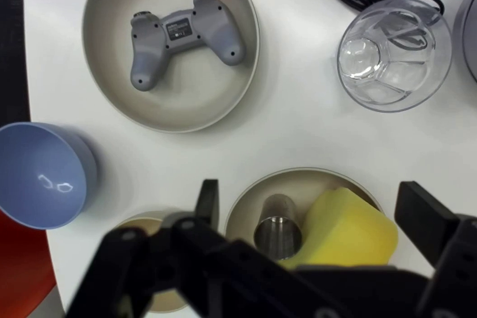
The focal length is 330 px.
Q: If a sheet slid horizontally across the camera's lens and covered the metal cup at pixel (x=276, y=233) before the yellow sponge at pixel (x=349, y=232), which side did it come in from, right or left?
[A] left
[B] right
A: A
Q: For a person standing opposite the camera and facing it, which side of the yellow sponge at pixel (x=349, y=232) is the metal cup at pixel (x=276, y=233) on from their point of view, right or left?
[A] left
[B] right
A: B
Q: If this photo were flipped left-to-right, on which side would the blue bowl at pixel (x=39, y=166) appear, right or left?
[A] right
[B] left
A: A
